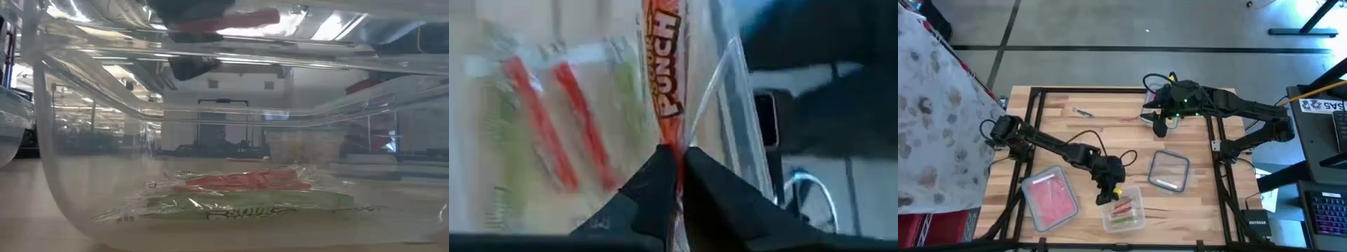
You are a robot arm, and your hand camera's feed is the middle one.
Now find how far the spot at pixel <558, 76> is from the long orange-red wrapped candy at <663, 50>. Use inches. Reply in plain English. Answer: The real-world distance between the long orange-red wrapped candy at <663, 50> and the spot at pixel <558, 76> is approximately 5.8 inches.
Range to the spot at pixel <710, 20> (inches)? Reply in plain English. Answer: Looking through the camera, the spot at pixel <710, 20> is about 12.7 inches away.
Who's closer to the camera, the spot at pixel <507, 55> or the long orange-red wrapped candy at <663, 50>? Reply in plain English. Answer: Between the spot at pixel <507, 55> and the long orange-red wrapped candy at <663, 50>, the one more in the foreground is the long orange-red wrapped candy at <663, 50>.
